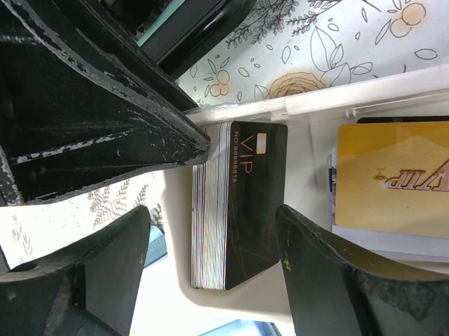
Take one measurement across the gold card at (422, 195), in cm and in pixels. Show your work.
Physical size ≈ 5.4 cm
Edges: (422, 122), (422, 235)
Size in the image = 235 - 122 = 113 px
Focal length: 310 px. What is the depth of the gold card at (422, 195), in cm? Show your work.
Depth = focal length · physical size / size in the image = 310 · 5.4 / 113 = 14.8 cm
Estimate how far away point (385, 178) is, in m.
0.149
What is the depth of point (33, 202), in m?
0.112
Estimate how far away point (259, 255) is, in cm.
17.3
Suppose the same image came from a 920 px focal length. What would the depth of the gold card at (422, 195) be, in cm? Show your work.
Depth = focal length · physical size / size in the image = 920 · 5.4 / 113 = 44.0 cm
